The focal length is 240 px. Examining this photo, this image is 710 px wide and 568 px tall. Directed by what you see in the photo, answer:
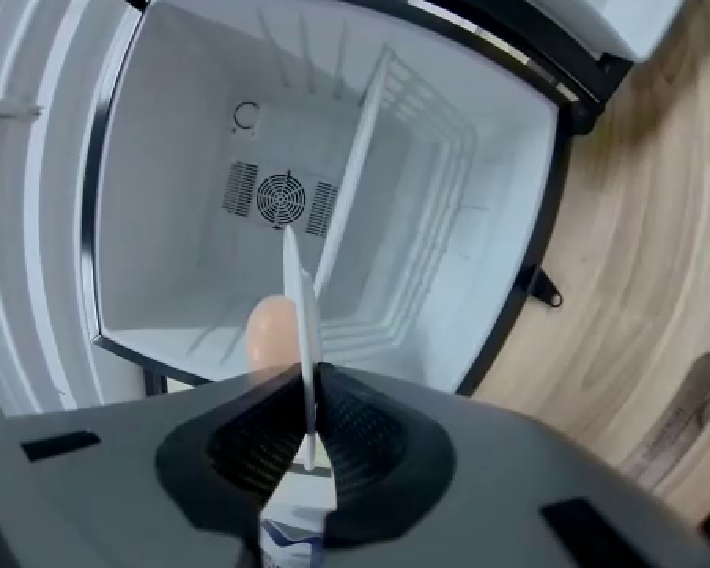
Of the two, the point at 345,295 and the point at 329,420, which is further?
the point at 345,295

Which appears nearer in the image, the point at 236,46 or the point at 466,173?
the point at 236,46

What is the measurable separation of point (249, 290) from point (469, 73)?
432 mm

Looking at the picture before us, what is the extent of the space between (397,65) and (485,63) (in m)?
0.08

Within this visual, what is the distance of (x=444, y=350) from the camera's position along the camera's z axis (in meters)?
0.29

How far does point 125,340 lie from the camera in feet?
0.64

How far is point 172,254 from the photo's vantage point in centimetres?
29.7

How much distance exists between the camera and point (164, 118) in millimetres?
172

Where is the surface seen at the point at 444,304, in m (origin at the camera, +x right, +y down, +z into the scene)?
(0.118, 0.028, 0.312)

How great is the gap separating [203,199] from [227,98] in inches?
6.78

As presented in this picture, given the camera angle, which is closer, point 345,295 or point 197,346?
point 197,346

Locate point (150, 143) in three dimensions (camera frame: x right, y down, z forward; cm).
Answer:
(-21.9, -14.7, 17.0)

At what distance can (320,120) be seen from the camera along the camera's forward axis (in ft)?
1.02

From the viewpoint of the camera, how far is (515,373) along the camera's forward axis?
240 mm

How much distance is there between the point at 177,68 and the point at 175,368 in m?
0.34

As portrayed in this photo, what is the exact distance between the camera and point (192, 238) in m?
0.34

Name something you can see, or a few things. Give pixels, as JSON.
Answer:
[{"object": "egg", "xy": [271, 334]}, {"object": "plate", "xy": [298, 299]}, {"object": "wire shelf", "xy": [403, 180]}]

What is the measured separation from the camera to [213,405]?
6.4 cm
